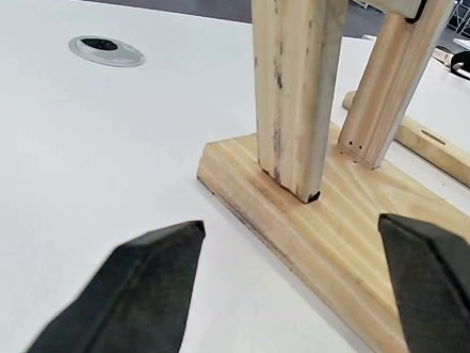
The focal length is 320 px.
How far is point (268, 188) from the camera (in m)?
0.19
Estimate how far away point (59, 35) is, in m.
0.29
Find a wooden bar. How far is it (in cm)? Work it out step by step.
Position in the image: (404, 45)
Edge pixels: (379, 34), (429, 56)
Size in pixels = √((429 − 379)² + (56 − 34)²) = 55 px
Real size ≈ 3.5 cm
Depth = focal length × real size ÷ size in pixels = 320 × 3.5 ÷ 55 = 20.4 cm
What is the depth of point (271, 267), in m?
0.18
